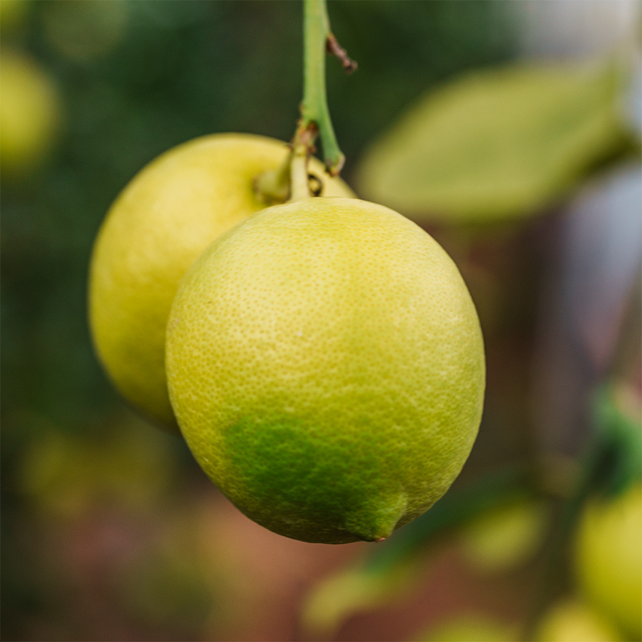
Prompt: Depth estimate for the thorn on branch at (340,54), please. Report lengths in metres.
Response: 0.203

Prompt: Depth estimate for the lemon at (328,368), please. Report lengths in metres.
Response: 0.166

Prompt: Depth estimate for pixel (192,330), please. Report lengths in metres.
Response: 0.176

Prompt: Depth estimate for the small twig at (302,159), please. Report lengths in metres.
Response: 0.198

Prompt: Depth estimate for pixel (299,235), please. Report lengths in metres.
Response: 0.174

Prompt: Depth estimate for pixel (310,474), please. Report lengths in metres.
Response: 0.170

